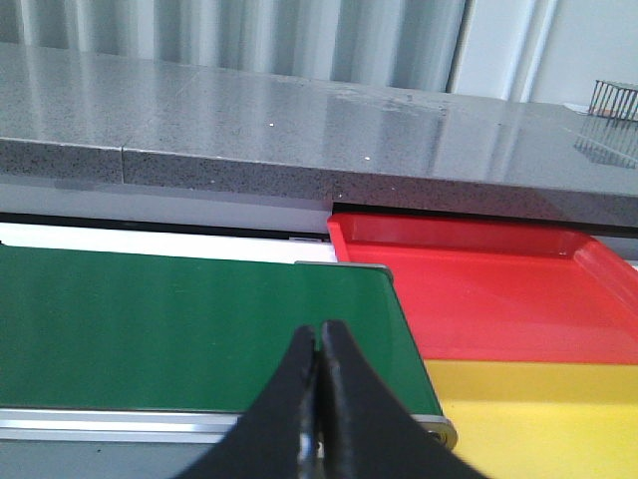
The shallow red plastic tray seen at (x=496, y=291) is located 17.2 inches from the end effector's fingertips.
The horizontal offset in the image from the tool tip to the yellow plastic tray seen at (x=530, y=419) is 5.9 inches right.
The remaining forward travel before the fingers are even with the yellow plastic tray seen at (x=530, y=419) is 7.4 inches.
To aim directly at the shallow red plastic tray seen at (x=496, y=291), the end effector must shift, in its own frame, down.
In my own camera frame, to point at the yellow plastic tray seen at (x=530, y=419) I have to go down.
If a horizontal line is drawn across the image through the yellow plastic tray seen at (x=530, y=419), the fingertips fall above it.
